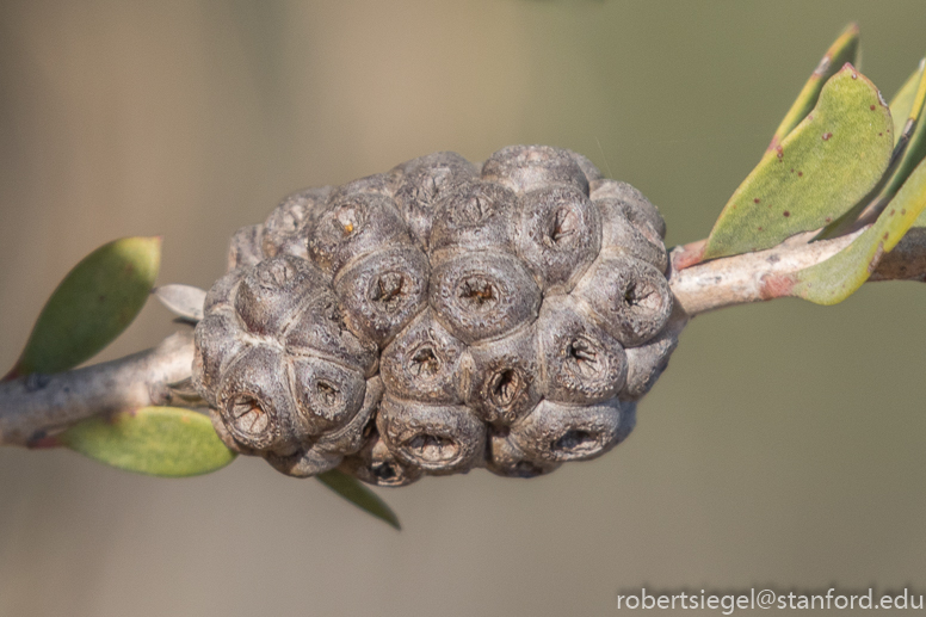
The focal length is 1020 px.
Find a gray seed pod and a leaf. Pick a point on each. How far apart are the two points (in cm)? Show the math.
Gray seed pod: at (440, 321), depth: about 4.1 cm
Leaf: at (810, 170), depth: about 4.0 cm
Gap in the image plane: about 1.6 cm
Depth gap = 4.1 - 4.0 = 0.1 cm
Total distance = sqrt(gap in the image plane^2 + depth gap^2) = sqrt(1.6^2 + 0.1^2) = 1.6 cm
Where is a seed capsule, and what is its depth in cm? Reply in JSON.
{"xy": [573, 430], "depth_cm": 4.2}
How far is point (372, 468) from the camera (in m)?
0.045
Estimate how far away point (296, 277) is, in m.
0.042
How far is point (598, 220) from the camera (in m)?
0.042
